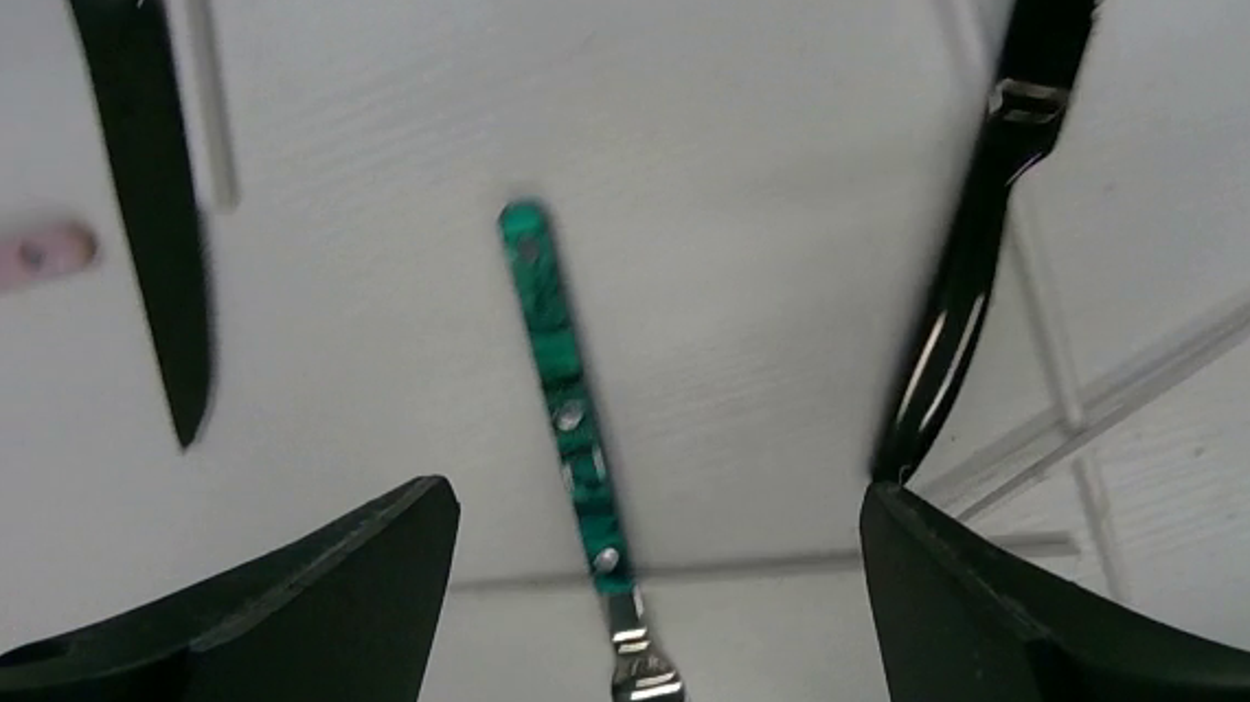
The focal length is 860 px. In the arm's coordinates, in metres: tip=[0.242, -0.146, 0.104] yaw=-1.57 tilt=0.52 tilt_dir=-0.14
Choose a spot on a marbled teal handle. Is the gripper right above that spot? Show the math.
Marbled teal handle: at (525, 227)
Spot straight below the gripper: (644, 342)
Offset right in the image ≈ -0.029 m
Offset up in the image ≈ 0.032 m
Image right, in the arm's axes = (cos(yaw), sin(yaw)) = (cos(-1.57), sin(-1.57)) = (0.001, -1.000)
Image up, in the arm's axes = (-sin(yaw), cos(yaw)) = (1.000, 0.001)
Move = offset right × image right + offset up × image up = -0.029 × (0.001, -1.000) + 0.032 × (1.000, 0.001) = (0.032, 0.029) m
Target = tip + move = (0.242, -0.146) + (0.032, 0.029) = (0.274, -0.117) m
Length of the move = √(0.032² + 0.029²) = 0.043 m
Lined up (within 0.02 m)? 0.043 ≥ 0.02, so no
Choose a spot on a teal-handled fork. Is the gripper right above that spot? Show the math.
Teal-handled fork: at (645, 687)
Spot straight below the gripper: (644, 342)
Offset right in the image ≈ -0.002 m
Offset up in the image ≈ -0.119 m
Image right, in the arm's axes = (cos(yaw), sin(yaw)) = (cos(-1.57), sin(-1.57)) = (0.001, -1.000)
Image up, in the arm's axes = (-sin(yaw), cos(yaw)) = (1.000, 0.001)
Move = offset right × image right + offset up × image up = -0.002 × (0.001, -1.000) + (-0.119) × (1.000, 0.001) = (-0.119, 0.002) m
Target = tip + move = (0.242, -0.146) + (-0.119, 0.002) = (0.123, -0.144) m
Length of the move = √((-0.119)² + 0.002²) = 0.119 m
Lined up (within 0.02 m)? 0.119 ≥ 0.02, so no
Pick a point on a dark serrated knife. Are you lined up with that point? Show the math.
Dark serrated knife: at (119, 14)
Spot straight below the gripper: (644, 342)
Offset right in the image ≈ -0.118 m
Offset up in the image ≈ 0.082 m
Image right, in the arm's axes = (cos(yaw), sin(yaw)) = (cos(-1.57), sin(-1.57)) = (0.001, -1.000)
Image up, in the arm's axes = (-sin(yaw), cos(yaw)) = (1.000, 0.001)
Move = offset right × image right + offset up × image up = -0.118 × (0.001, -1.000) + 0.082 × (1.000, 0.001) = (0.082, 0.118) m
Target = tip + move = (0.242, -0.146) + (0.082, 0.118) = (0.324, -0.028) m
Length of the move = √(0.082² + 0.118²) = 0.144 m
Lined up (within 0.02 m)? 0.144 ≥ 0.02, so no
